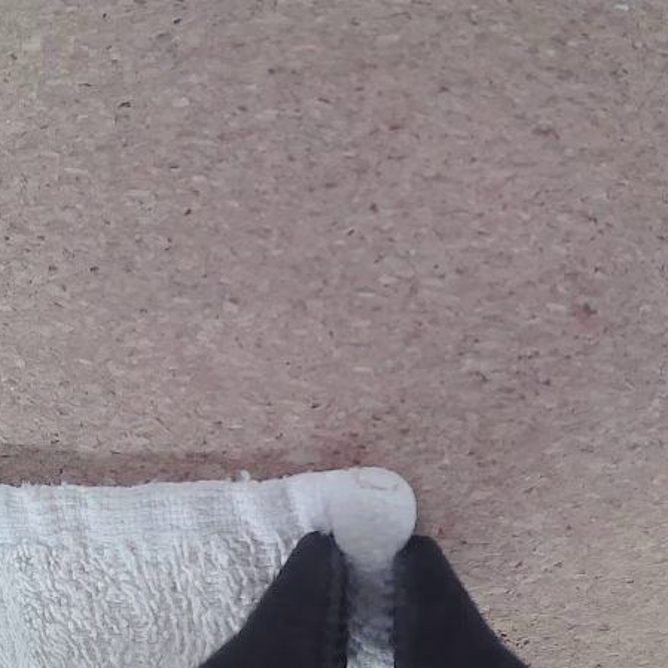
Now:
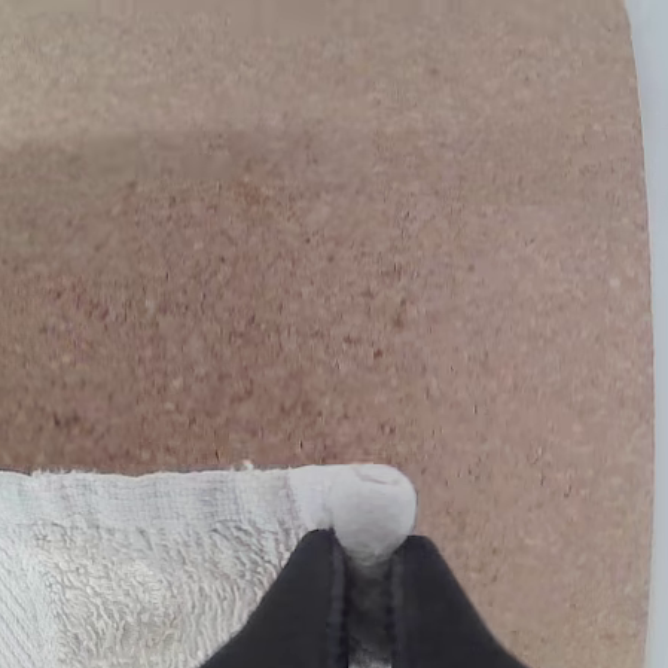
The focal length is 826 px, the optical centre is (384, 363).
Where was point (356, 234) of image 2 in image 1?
hidden
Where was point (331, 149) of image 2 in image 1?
[396, 454]
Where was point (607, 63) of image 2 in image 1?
out of view
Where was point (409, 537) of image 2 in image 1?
on the gripper
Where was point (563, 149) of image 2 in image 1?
out of view
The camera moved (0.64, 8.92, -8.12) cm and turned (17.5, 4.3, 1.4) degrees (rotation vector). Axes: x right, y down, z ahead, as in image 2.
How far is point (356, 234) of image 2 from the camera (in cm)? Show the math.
In image 1: hidden, so can't triangulate
Depth ≈ 17.5 cm
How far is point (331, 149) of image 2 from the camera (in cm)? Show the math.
In image 1: (396, 454)
Lens distortion: too large to triangulate
Depth ≈ 17.6 cm
